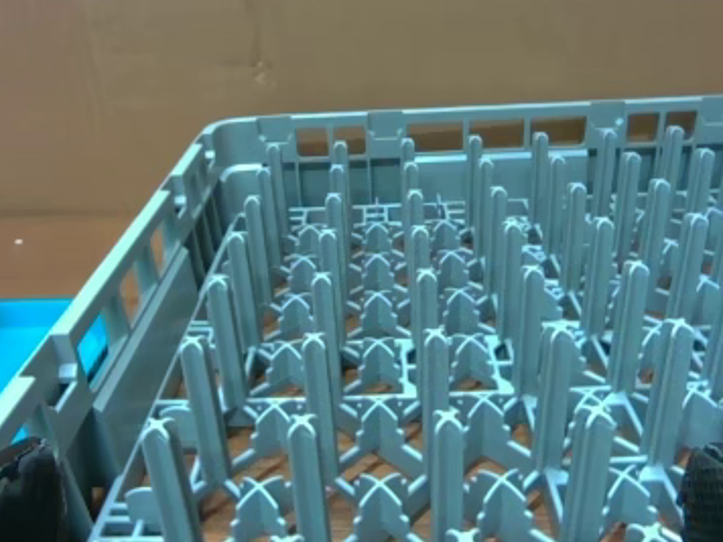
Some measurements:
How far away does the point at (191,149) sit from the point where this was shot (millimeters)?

489 mm

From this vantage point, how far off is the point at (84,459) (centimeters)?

29.7 cm

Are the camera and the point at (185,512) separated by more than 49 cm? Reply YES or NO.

NO

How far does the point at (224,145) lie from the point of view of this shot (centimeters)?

55.2 cm

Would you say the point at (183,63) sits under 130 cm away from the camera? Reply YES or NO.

YES

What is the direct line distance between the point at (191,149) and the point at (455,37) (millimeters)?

242 mm

